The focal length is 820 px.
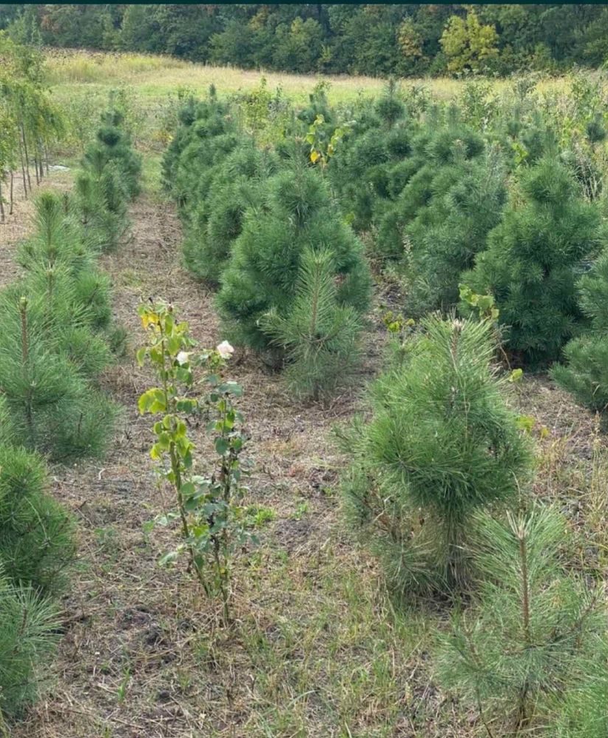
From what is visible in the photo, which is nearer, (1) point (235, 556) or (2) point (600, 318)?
(1) point (235, 556)

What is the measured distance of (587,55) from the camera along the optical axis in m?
28.5

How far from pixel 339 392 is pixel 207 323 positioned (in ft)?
5.41

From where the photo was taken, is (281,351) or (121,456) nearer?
(121,456)

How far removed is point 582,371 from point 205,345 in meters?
2.51

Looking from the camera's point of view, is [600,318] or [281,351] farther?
[281,351]

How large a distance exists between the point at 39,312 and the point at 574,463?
96.3 inches

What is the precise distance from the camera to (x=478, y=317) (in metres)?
4.55

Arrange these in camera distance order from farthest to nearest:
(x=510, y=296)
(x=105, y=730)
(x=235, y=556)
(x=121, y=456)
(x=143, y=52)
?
(x=143, y=52) → (x=510, y=296) → (x=121, y=456) → (x=235, y=556) → (x=105, y=730)

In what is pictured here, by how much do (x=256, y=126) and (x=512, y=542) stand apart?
12549 millimetres

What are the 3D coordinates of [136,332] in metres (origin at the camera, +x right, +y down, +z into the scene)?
(-1.18, -0.26, 5.77)

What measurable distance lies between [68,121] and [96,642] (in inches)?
433

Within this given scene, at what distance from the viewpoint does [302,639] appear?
2.71 meters

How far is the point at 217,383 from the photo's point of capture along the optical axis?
8.67 ft

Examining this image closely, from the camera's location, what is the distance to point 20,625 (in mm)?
2143

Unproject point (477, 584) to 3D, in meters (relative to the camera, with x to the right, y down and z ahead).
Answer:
(0.62, 0.77, 2.91)

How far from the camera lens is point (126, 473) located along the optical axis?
3.86 metres

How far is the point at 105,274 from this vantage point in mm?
5313

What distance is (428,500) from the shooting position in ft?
8.80

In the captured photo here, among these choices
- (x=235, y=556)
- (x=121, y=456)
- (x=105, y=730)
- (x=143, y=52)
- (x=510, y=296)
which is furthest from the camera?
(x=143, y=52)

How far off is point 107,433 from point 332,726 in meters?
1.59

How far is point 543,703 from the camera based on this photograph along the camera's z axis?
7.34 feet

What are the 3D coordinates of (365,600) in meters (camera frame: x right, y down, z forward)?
(0.22, 0.82, 2.90)
